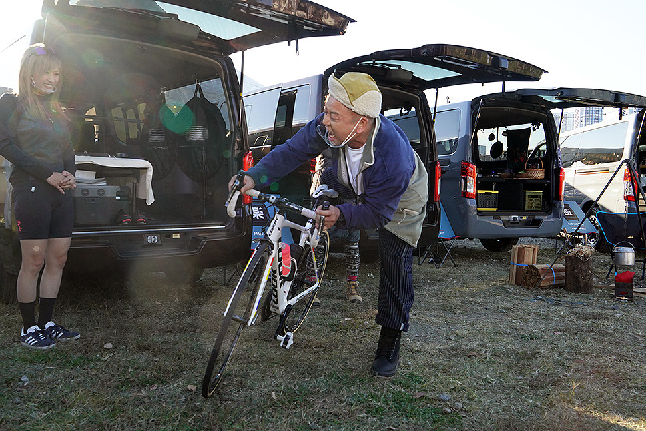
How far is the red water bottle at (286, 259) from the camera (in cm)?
266.4
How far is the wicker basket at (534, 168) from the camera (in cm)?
683.6
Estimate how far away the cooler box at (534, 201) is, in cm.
673.0
